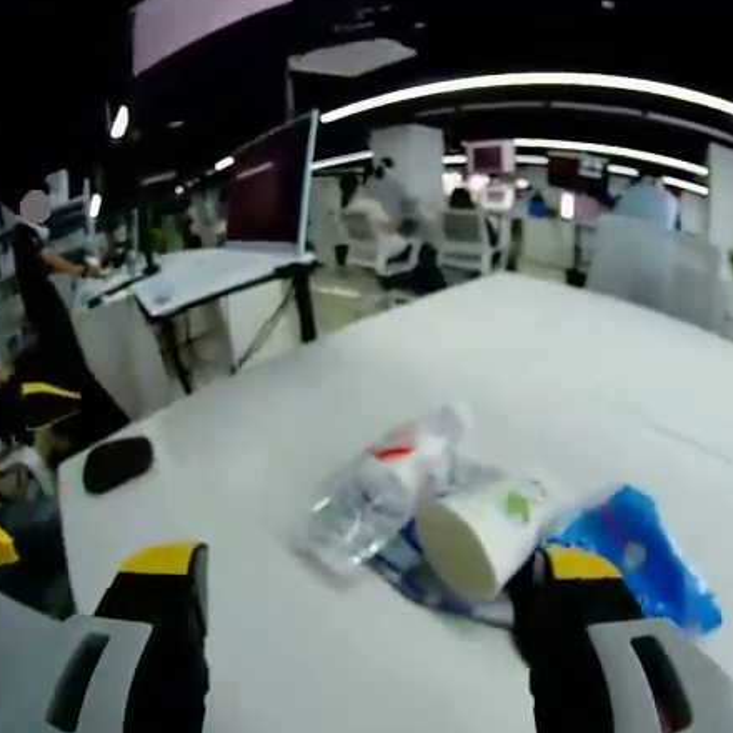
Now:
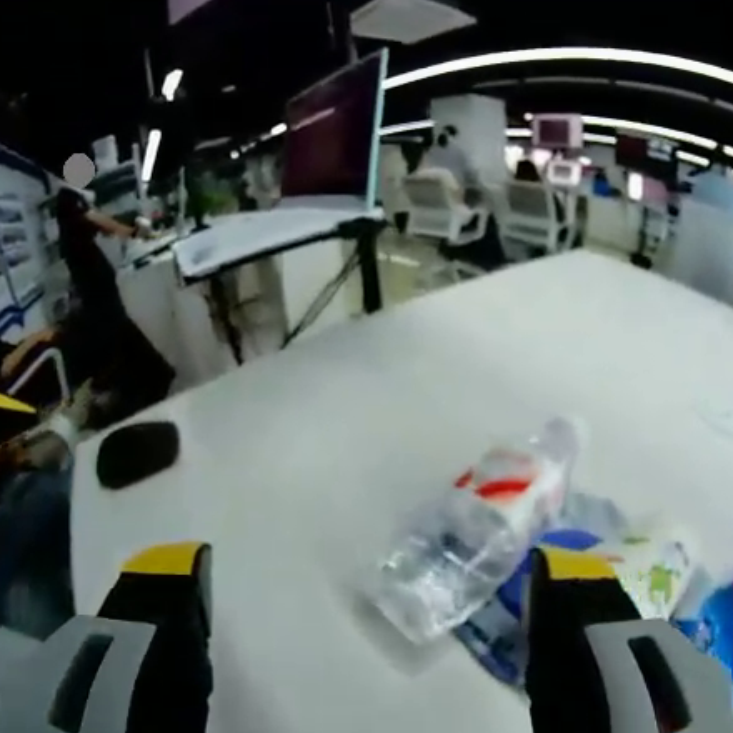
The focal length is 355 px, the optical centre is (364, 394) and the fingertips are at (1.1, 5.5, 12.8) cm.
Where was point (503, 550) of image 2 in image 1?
[397, 498]
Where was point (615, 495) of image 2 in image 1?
[503, 462]
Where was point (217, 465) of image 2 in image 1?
[186, 469]
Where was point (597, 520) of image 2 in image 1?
[482, 480]
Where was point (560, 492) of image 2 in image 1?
[445, 459]
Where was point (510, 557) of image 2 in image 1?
[405, 506]
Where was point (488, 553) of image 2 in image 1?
[384, 502]
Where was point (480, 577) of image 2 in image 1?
[384, 521]
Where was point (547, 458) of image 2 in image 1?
[430, 434]
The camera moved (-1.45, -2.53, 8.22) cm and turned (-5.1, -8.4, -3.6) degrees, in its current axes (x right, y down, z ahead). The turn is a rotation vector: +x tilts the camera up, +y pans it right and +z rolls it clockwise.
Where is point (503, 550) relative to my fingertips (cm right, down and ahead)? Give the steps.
Match in image 1: (397, 498)
Lens distortion: too large to triangulate
Depth ≈ 15.4 cm
Right of the camera ≈ 6.9 cm
Down from the camera ≈ 7.7 cm
Offset = (right, down, depth) - fingertips = (6.9, 7.7, 15.4) - (1.1, 5.5, 12.8) = (5.8, 2.2, 2.6) cm
Between the fingers? no
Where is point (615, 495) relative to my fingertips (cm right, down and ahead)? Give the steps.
Match in image 1: (503, 462)
Lens distortion: too large to triangulate
Depth ≈ 21.1 cm
Right of the camera ≈ 19.0 cm
Down from the camera ≈ 7.6 cm
Offset = (right, down, depth) - fingertips = (19.0, 7.6, 21.1) - (1.1, 5.5, 12.8) = (17.9, 2.1, 8.3) cm
Between the fingers? no
